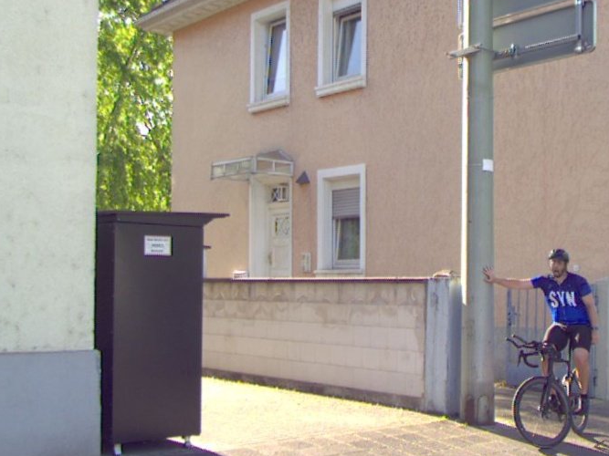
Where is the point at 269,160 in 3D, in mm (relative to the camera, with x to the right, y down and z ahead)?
(-684, -1285, 18266)

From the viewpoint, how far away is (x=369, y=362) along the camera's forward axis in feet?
35.4

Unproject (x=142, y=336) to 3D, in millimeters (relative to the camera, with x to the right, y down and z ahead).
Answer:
(-1340, 874, 7494)

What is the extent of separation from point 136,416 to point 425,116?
8845mm

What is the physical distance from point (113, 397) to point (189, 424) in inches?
28.8

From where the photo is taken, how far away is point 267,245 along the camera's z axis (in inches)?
736

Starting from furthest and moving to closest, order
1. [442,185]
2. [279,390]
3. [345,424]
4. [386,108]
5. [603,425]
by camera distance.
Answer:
[386,108]
[442,185]
[279,390]
[603,425]
[345,424]

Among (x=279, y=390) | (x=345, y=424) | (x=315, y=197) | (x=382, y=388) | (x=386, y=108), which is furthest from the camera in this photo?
(x=315, y=197)

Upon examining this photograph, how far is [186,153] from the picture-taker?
68.0 feet

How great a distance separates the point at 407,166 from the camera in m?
15.2

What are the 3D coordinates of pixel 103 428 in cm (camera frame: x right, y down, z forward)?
(-161, 155, 723)

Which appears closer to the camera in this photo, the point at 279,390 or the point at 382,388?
the point at 382,388

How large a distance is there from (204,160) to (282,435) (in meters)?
12.5

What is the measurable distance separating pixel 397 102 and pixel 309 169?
2482 millimetres

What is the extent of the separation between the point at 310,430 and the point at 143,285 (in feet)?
7.23

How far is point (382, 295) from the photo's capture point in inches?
419

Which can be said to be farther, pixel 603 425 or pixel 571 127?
pixel 571 127

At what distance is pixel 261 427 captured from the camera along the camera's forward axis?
8.67m

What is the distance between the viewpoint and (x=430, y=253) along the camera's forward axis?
14773 mm

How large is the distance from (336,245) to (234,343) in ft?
14.6

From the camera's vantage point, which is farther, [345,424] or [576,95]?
[576,95]

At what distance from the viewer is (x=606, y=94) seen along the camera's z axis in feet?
40.6

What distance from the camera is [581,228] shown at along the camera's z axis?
12.6 meters
